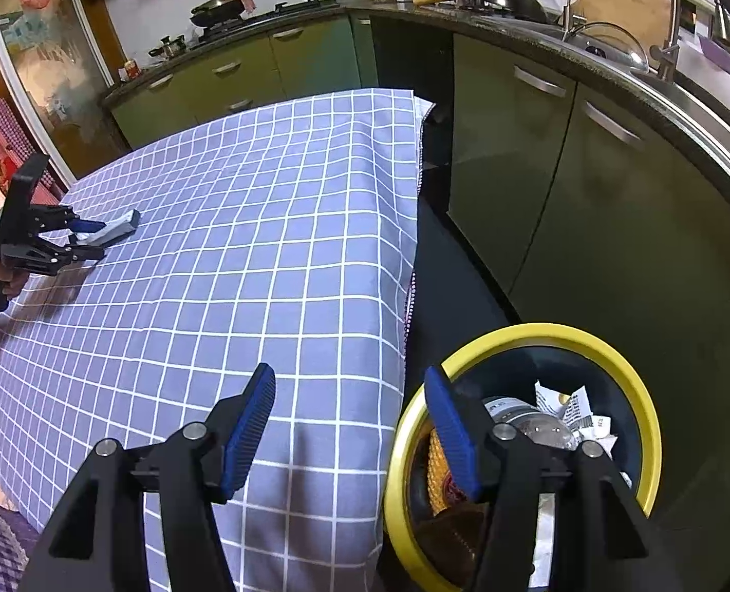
distance camera the point at (131, 499)
No need to be exact.
about 5cm

I want the one farther from the camera, the point at (262, 538) or the point at (202, 303).
the point at (202, 303)

Between the point at (208, 439) and the point at (131, 499), what's the distance? No need to be exact.
about 3cm

What's the z-distance of the point at (175, 440) from the camera? No need to be exact.
about 7cm

If I drew a straight line from the point at (202, 303) to the point at (175, 440), how long would it be? No need to be exact.
about 17cm

How far back from the lens is the point at (208, 439)? No need to be exact.
about 7cm

What distance is there between the point at (539, 151) and the point at (262, 538)? No need to be exact.
about 72cm

